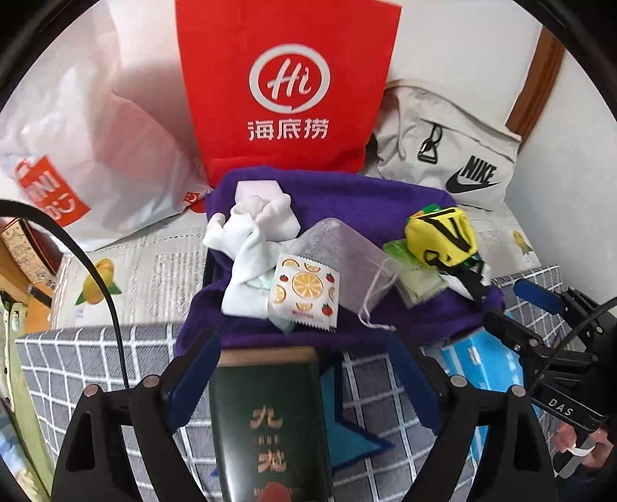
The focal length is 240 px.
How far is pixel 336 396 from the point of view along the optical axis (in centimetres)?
19.5

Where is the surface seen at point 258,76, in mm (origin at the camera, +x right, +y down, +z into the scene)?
(-47, -197, 181)

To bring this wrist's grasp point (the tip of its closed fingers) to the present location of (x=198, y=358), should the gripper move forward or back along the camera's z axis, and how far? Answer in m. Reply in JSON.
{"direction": "back", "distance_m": 0.046}

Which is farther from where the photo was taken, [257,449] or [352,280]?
[352,280]

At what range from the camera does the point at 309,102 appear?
0.219 m

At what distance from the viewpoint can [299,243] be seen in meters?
0.240

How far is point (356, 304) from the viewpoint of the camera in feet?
0.712

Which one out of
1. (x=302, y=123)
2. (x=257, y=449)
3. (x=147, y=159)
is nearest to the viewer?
(x=257, y=449)

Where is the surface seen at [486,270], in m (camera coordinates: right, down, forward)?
(0.230, 0.003, 0.236)

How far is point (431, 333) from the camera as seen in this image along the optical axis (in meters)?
0.199

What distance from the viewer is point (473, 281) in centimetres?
23.9

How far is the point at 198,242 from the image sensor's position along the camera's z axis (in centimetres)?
26.5

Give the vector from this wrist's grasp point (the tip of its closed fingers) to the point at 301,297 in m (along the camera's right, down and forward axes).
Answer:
(-0.003, -0.010, 0.076)

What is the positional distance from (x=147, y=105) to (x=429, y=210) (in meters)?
0.458

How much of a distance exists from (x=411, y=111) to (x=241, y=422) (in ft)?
1.315

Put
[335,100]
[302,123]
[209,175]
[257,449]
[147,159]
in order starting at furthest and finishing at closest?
[209,175], [302,123], [335,100], [147,159], [257,449]

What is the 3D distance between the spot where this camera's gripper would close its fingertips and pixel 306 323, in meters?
0.070

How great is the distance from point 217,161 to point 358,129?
18.8 centimetres

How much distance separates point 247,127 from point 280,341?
0.766 feet

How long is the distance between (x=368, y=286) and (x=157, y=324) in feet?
0.722

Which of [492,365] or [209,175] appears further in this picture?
[209,175]

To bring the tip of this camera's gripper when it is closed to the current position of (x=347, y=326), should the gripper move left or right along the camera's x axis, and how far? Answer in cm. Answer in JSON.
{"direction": "right", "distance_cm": 4.1}

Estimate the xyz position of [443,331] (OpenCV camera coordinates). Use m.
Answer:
(0.138, 0.062, 0.201)

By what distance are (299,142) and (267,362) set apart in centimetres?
25.0

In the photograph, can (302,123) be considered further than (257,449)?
Yes

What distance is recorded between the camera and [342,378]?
20.3 centimetres

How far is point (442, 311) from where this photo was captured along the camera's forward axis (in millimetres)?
241
